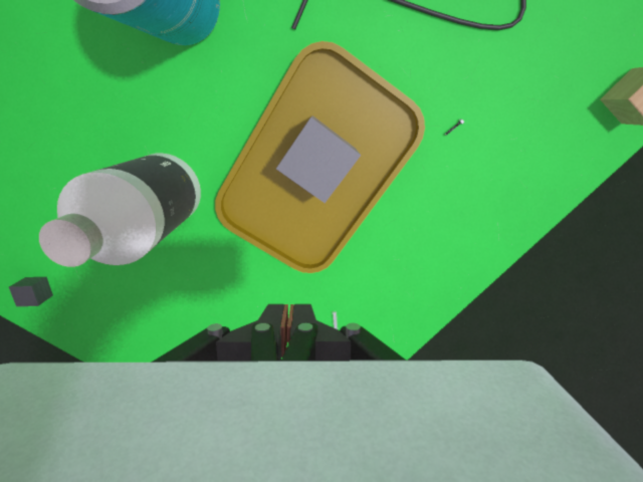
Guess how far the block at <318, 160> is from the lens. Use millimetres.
290 mm

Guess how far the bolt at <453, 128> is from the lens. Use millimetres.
328 mm

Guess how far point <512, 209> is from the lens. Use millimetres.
359 mm

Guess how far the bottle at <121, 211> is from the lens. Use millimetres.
236 mm

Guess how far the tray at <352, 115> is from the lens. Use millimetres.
324 mm

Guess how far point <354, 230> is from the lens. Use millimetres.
352 mm

